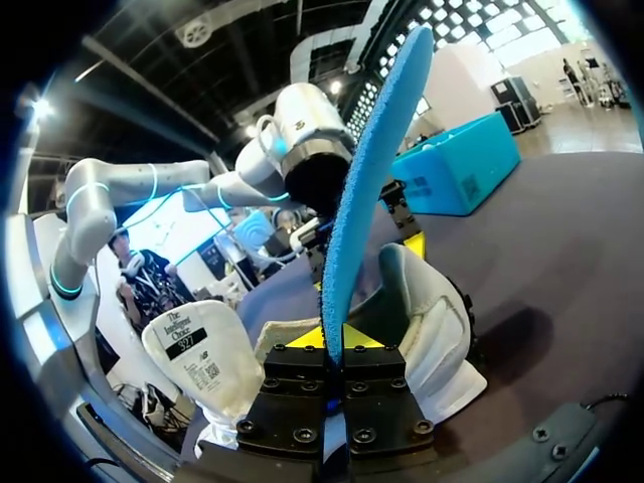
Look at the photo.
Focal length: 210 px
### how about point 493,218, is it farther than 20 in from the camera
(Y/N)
N

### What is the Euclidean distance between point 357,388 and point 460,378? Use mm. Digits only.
90

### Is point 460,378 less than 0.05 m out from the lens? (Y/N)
N

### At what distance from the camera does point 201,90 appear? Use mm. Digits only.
3291

